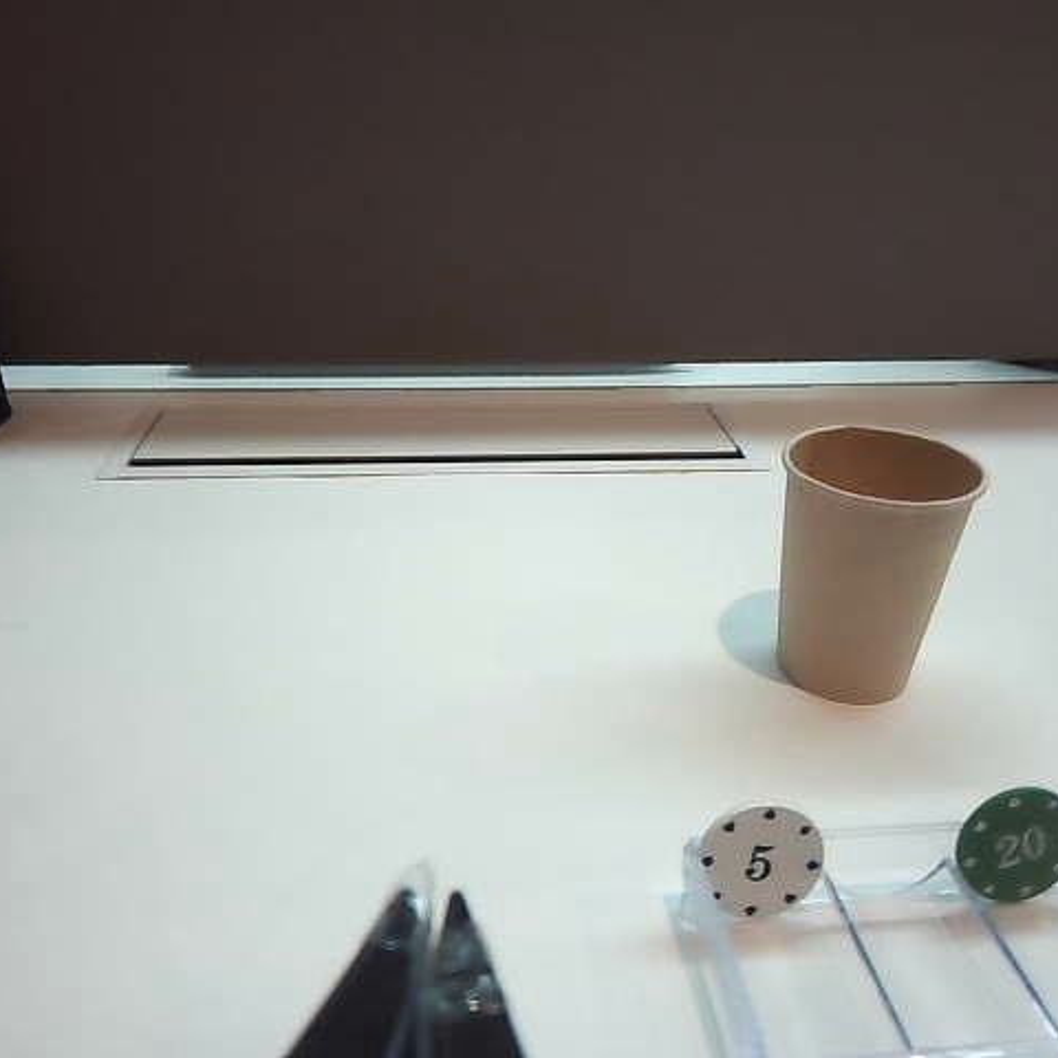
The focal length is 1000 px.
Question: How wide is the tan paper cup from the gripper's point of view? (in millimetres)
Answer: 61

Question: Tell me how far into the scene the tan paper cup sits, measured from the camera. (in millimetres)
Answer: 362

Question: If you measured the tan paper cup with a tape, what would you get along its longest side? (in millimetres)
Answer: 111

